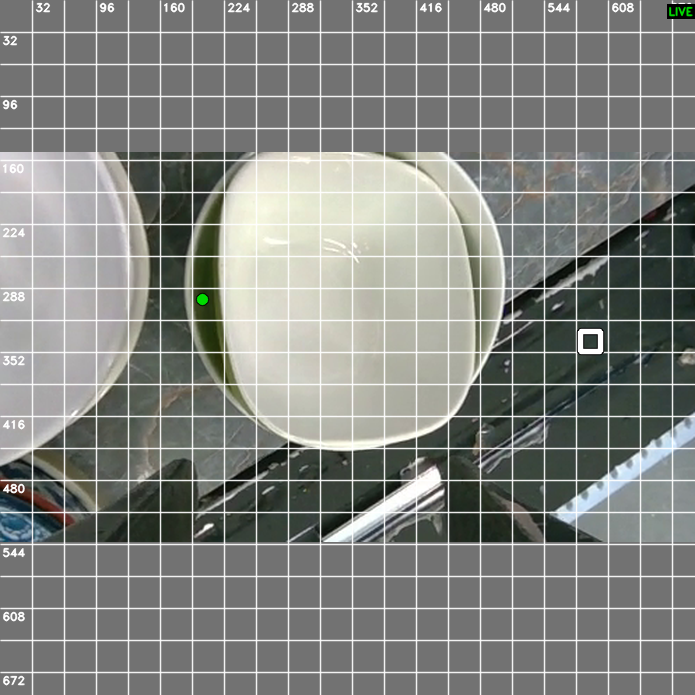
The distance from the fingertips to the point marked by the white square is 22.8 cm.
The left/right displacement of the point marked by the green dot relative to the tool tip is 3.8 cm to the left.
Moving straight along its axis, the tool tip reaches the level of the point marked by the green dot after 7.1 cm.
